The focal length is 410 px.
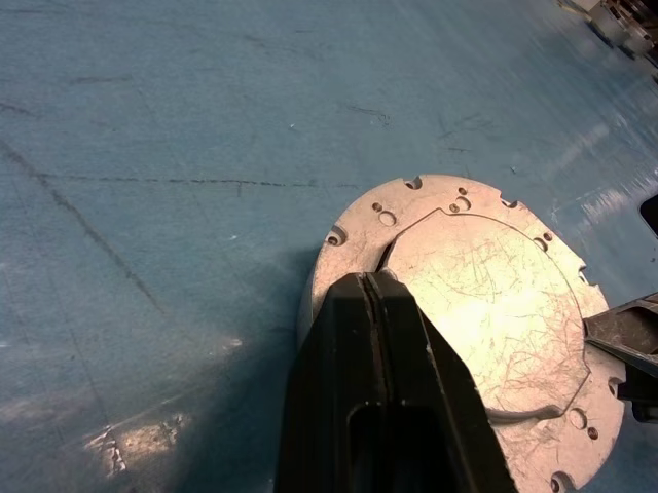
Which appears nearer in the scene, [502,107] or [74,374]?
[74,374]

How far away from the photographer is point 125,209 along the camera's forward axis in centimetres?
12.1

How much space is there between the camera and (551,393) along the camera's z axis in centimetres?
10.4

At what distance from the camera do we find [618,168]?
1.155 feet

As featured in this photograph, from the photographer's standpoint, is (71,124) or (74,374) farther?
(71,124)

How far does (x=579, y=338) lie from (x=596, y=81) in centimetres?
47.7

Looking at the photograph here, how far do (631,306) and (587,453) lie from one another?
5.2 centimetres

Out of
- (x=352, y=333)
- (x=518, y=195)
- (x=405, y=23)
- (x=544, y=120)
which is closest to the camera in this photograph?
(x=352, y=333)

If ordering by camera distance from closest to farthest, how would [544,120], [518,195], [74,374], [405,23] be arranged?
[74,374], [518,195], [405,23], [544,120]

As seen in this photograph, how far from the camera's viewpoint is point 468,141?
0.802 ft

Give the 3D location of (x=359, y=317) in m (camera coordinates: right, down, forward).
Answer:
(0.005, 0.013, 0.075)

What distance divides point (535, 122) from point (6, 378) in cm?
34.2

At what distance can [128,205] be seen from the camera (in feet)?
0.400

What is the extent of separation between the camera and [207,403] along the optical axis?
10.5 cm

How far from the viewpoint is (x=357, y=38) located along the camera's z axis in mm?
243

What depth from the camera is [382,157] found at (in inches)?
7.74

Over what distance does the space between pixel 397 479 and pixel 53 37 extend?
0.174 metres

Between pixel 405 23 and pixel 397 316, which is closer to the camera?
pixel 397 316

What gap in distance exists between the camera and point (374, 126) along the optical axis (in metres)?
0.206

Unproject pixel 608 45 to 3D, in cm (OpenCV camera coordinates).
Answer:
(41.6, -30.8, 59.5)

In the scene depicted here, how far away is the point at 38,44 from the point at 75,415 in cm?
12.5

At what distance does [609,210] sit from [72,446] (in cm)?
34.8

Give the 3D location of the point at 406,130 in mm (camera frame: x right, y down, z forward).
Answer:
(42, -65, 218)
